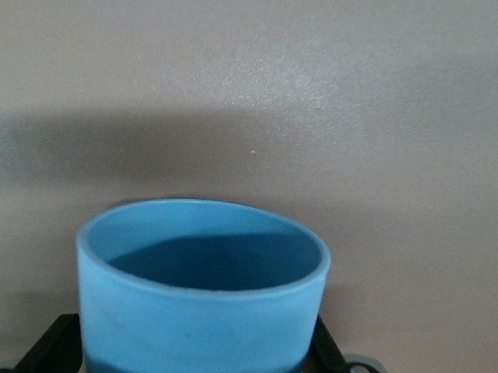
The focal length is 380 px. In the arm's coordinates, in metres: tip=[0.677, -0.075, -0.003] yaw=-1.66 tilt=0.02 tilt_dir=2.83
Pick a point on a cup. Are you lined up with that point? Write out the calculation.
Cup: at (205, 339)
Spot straight below the gripper: (190, 317)
Offset right in the image ≈ 0.008 m
Offset up in the image ≈ 0.028 m (measured parallel to the ground, though from here the point appears below the landing spot)
Image right, in the arm's axes = (cos(yaw), sin(yaw)) = (cos(-1.66), sin(-1.66)) = (-0.089, -0.996)
Image up, in the arm's axes = (-sin(yaw), cos(yaw)) = (0.996, -0.089)
Move = offset right × image right + offset up × image up = 0.008 × (-0.089, -0.996) + 0.028 × (0.996, -0.089) = (0.027, -0.010) m
Target = tip + move = (0.677, -0.075) + (0.027, -0.010) = (0.704, -0.085) m
Distance to move = √(0.027² + (-0.010)²) = 0.029 m
Lined up (within 0.02 m)? 0.029 ≥ 0.02, so no
